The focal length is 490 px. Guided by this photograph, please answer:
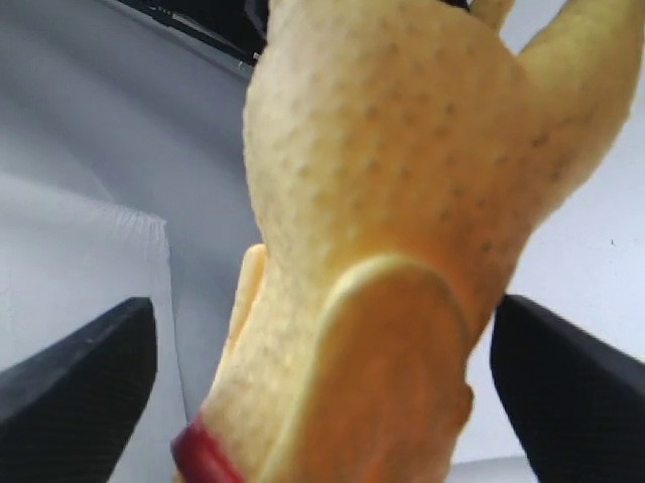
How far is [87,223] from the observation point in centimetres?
75.6

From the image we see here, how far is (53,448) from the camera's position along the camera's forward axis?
0.241 feet

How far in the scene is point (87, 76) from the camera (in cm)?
88.0

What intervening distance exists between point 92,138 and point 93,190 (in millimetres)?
102

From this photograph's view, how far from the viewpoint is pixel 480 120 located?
90mm

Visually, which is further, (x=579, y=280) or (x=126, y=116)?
(x=126, y=116)

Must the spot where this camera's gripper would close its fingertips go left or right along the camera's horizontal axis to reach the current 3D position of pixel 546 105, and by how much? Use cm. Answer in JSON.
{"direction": "right", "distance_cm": 4.0}

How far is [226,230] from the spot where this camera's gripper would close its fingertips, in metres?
0.77

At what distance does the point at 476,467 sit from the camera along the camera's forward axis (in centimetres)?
39.4

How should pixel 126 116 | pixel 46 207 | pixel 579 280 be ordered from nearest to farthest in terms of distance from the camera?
pixel 579 280 < pixel 46 207 < pixel 126 116

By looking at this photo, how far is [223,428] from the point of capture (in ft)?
0.30

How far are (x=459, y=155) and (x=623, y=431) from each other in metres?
0.05

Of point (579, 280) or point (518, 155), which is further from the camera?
point (579, 280)

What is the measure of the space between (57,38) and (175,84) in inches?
8.21

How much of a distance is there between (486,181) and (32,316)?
2.382ft

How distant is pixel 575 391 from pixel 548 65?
0.06 meters

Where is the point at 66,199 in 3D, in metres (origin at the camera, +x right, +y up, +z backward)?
(-0.386, 0.030, -0.760)

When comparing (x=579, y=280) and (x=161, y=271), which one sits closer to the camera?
(x=579, y=280)

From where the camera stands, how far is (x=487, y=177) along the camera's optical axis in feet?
0.29

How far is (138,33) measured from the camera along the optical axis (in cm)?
98.4

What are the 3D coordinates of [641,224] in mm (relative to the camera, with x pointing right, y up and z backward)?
(230, -4, -359)

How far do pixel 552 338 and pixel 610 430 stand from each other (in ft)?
0.07

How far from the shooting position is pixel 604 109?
9.4 centimetres

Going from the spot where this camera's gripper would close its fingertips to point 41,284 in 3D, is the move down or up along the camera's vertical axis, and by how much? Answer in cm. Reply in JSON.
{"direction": "down", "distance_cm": 5.8}

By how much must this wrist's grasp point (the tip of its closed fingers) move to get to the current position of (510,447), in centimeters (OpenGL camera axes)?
(14.0, -13.8, -25.4)

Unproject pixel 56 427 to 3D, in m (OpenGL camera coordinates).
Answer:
(-0.039, -0.031, -0.074)

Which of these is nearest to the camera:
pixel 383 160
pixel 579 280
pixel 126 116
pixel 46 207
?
pixel 383 160
